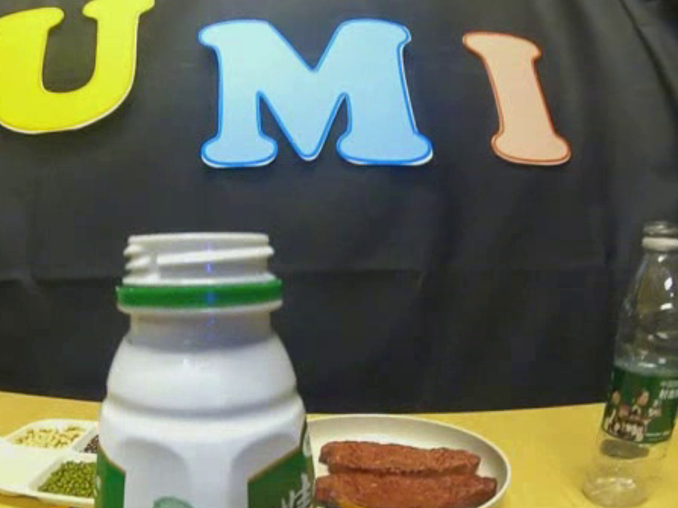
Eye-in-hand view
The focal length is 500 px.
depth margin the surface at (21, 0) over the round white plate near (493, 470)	399 millimetres
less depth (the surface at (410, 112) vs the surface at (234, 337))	the surface at (234, 337)
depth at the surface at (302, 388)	739 millimetres
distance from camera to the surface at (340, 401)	744 millimetres
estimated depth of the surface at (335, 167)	771 millimetres
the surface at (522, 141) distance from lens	812 millimetres
